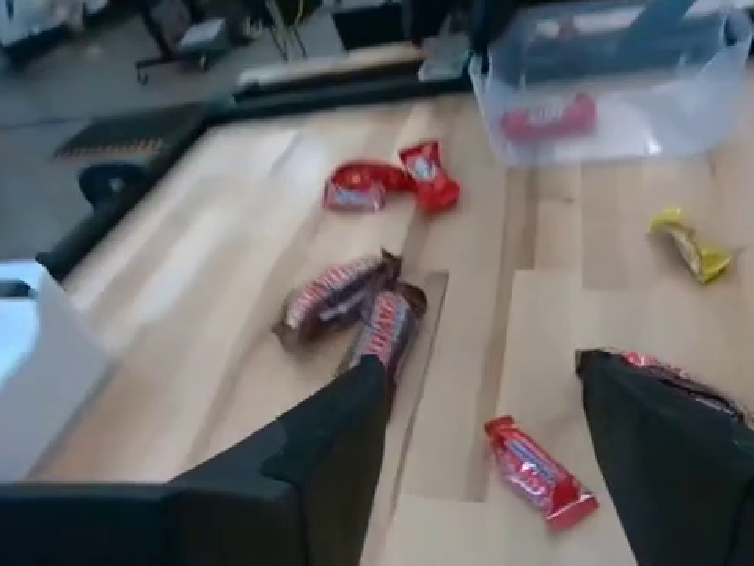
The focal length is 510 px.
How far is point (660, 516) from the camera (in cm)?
7.7
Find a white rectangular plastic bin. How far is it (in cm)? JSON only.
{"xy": [610, 80], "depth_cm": 48.8}
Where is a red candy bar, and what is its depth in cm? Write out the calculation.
Position in the image: (536, 474)
Edges: (486, 425), (580, 520)
Apparent span = √((580 - 486)² + (520 - 425)²) = 134 px
Real span ≈ 5.9 cm
Distance from the camera = focal length × real span / apparent span = 510 × 5.9 / 134 = 22.5 cm
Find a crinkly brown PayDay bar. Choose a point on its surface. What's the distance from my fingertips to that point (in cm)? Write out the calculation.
Where the fingertips would meet: pixel (488, 377), depth ≈ 11.0 cm
Crinkly brown PayDay bar: pixel (322, 305), depth ≈ 31.9 cm
Ahead = object depth - fingertip depth = 31.9 - 11.0 = 20.9 cm
Right of the fingertips ≈ -8.4 cm
Down from the fingertips ≈ -0.8 cm
Distance = √(ahead² + right² + down²) = √(20.9² + (-8.4)² + (-0.8)²) = 22.5 cm
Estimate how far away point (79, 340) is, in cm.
32.8
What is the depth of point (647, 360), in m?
0.24
